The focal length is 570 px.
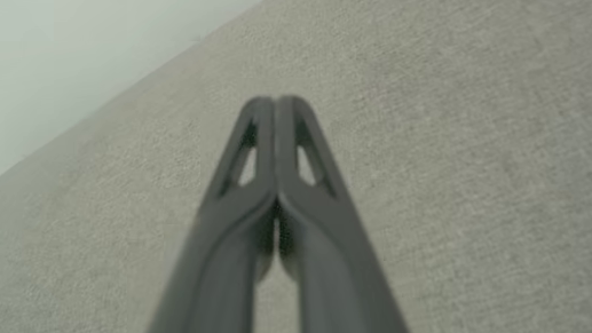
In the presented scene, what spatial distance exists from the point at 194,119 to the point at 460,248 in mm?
245

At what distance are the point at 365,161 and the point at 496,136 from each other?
6.2cm

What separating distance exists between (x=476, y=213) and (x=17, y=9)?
0.69 m

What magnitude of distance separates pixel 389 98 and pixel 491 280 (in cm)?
11.1

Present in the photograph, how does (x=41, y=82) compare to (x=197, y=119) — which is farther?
(x=41, y=82)

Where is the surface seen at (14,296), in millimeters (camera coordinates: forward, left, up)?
(424, 209, -97)

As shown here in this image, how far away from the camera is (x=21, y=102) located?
2.705ft

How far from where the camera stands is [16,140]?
88.6cm

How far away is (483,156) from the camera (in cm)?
23.3

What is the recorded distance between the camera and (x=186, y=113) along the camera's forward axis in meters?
0.43

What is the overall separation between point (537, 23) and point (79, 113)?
728 millimetres

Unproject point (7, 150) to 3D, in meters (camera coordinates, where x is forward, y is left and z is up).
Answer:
(0.905, 0.473, 0.026)

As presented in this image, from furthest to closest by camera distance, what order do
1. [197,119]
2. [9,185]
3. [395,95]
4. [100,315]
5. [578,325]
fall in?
[9,185] → [197,119] → [100,315] → [395,95] → [578,325]

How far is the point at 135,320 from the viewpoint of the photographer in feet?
1.04

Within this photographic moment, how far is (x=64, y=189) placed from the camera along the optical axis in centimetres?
49.1

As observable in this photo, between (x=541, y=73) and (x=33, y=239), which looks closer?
(x=541, y=73)

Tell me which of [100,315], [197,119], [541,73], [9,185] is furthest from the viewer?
[9,185]

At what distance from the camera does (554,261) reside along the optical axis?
0.20 metres

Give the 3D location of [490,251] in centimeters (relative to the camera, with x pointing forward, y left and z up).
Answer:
(21.1, -7.0, -3.0)

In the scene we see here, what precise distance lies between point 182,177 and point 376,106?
0.14 meters

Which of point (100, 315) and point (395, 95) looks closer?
point (395, 95)

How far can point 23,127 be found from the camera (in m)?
0.86

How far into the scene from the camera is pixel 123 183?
421 millimetres
